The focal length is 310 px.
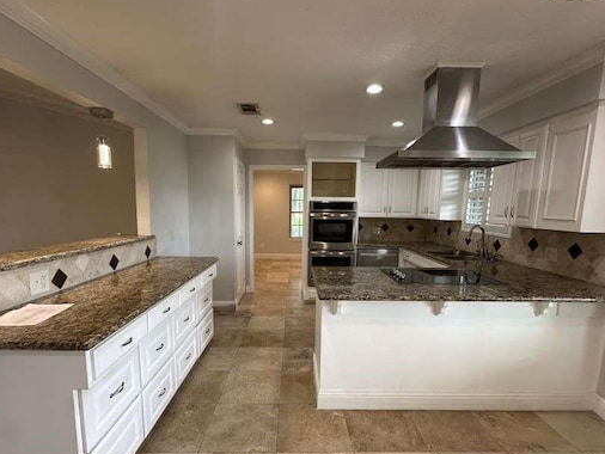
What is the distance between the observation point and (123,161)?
4546mm

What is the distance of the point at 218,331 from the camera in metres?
3.59

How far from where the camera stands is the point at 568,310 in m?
2.18

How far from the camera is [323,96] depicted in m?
2.95

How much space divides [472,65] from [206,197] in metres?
3.29

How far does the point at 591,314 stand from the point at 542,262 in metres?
0.69

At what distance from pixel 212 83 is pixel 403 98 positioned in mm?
1726

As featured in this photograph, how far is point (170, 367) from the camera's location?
2.12m

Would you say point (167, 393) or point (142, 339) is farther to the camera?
point (167, 393)

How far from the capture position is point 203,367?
2740 mm

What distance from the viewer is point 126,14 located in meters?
1.73

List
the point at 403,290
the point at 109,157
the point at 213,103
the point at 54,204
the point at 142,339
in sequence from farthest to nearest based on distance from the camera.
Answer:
1. the point at 54,204
2. the point at 213,103
3. the point at 109,157
4. the point at 403,290
5. the point at 142,339

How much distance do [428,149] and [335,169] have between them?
253 cm

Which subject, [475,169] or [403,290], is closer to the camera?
[403,290]

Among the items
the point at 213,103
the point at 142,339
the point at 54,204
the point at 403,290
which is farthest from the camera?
the point at 54,204

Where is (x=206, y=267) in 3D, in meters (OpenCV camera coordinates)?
(-0.90, 0.39, 2.87)

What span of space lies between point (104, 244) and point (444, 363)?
275 cm

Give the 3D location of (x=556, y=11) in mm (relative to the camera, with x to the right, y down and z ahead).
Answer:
(1283, -1081, 1681)

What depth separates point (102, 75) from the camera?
2364mm

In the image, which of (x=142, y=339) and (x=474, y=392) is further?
(x=474, y=392)

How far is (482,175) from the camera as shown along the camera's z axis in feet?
11.2

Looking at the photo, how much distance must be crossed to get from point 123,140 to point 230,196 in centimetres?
174

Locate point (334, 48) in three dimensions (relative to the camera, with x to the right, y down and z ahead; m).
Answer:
(0.20, -1.12, 2.07)
